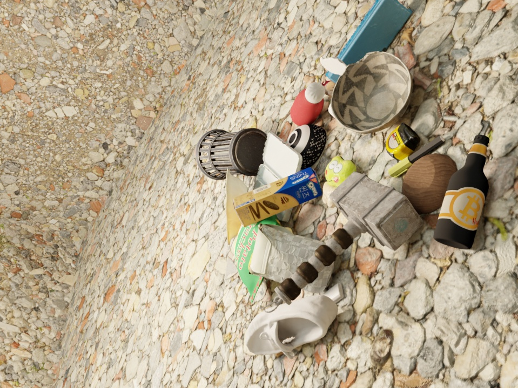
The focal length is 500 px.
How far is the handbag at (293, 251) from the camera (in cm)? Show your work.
Opposite edges: (254, 247), (333, 271)
Physical span parallel to the image plane ≈ 17.4 cm
Apparent span = √((333 − 254)² + (271 − 247)²) = 83 px
Depth = focal length × physical span ÷ apparent span = 500 × 17.4 ÷ 83 = 104.8 cm
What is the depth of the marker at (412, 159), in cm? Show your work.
Opposite edges: (389, 175), (443, 137)
Physical span parallel to the image plane ≈ 12.3 cm
Apparent span = √((443 − 389)² + (175 − 137)²) = 66 px
Depth = focal length × physical span ÷ apparent span = 500 × 12.3 ÷ 66 = 93.2 cm
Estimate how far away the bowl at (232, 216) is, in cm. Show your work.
Opposite edges: (229, 171), (229, 243)
Physical span parallel to the image plane ≈ 20.3 cm
Apparent span = 243 − 171 = 72 px
Depth = focal length × physical span ÷ apparent span = 500 × 20.3 ÷ 72 = 141.0 cm
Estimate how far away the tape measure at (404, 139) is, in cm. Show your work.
Opposite edges: (389, 154), (413, 130)
Physical span parallel to the image plane ≈ 6.6 cm
Apparent span = √((413 − 389)² + (154 − 130)²) = 34 px
Depth = focal length × physical span ÷ apparent span = 500 × 6.6 ÷ 34 = 97.1 cm
